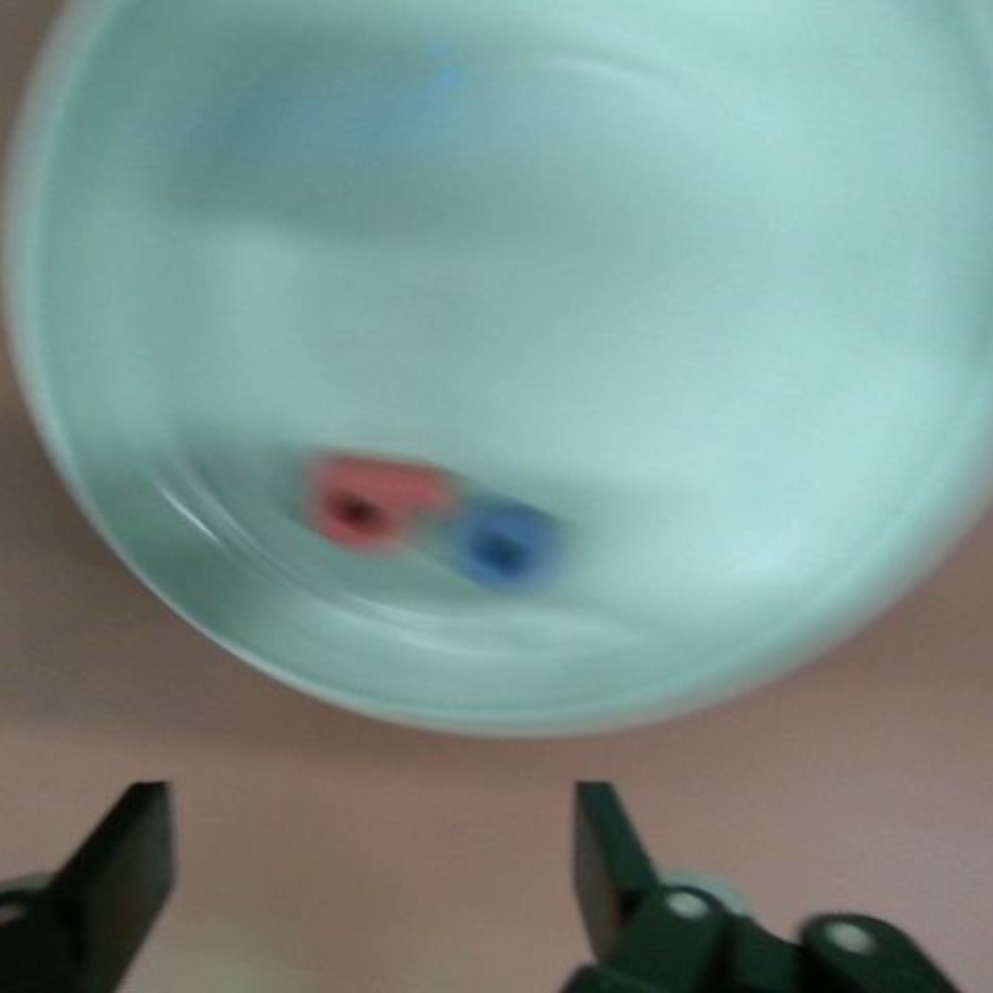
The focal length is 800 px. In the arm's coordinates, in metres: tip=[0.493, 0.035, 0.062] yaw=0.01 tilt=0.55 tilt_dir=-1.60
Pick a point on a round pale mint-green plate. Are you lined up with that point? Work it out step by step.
Round pale mint-green plate: at (540, 311)
Spot straight below the gripper: (389, 597)
Offset right in the image: about 0.036 m
Offset up in the image: about 0.079 m
Image right, in the arm's axes = (cos(yaw), sin(yaw)) = (cos(0.01), sin(0.01)) = (1.000, 0.010)
Image up, in the arm's axes = (-sin(yaw), cos(yaw)) = (-0.010, 1.000)
Move = offset right * image right + offset up * image up = 0.036 * (1.000, 0.010) + 0.079 * (-0.010, 1.000) = (0.035, 0.079) m
Target = tip + move = (0.493, 0.035) + (0.035, 0.079) = (0.528, 0.114) m
Length of the move = sqrt(0.035^2 + 0.079^2) = 0.086 m
Lined up (within 0.02 m)? 0.086 >= 0.02, so no
